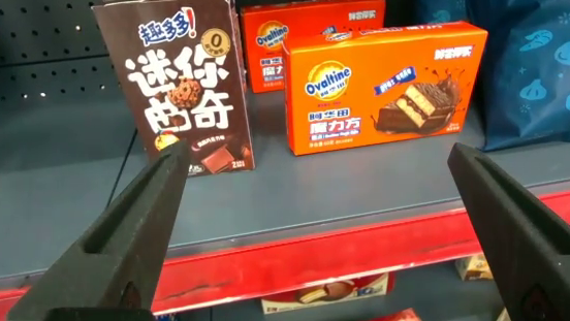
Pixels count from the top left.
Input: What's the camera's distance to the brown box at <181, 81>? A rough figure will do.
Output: The z-distance from the camera to the brown box at <181, 81> is 25 cm.
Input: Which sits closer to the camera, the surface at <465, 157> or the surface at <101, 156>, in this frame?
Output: The nearer to the camera, of the surface at <465, 157> and the surface at <101, 156>, is the surface at <465, 157>.
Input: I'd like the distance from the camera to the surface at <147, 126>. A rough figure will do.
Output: From the look of it, the surface at <147, 126> is 27 cm from the camera.
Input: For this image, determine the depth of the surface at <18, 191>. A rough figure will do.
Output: The estimated depth of the surface at <18, 191> from the camera is 32 cm.
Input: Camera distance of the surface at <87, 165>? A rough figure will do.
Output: The surface at <87, 165> has a depth from the camera of 35 cm.
